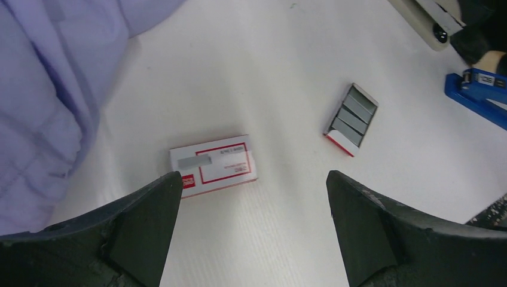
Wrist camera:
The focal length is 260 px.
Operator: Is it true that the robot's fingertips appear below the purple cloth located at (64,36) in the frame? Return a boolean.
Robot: True.
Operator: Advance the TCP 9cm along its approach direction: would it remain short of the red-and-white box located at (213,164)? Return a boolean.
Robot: False
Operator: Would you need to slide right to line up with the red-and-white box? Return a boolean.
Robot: False
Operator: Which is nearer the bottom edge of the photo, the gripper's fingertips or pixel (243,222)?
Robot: Pixel (243,222).
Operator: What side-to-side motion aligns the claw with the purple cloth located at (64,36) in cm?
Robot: Left 11.3cm.
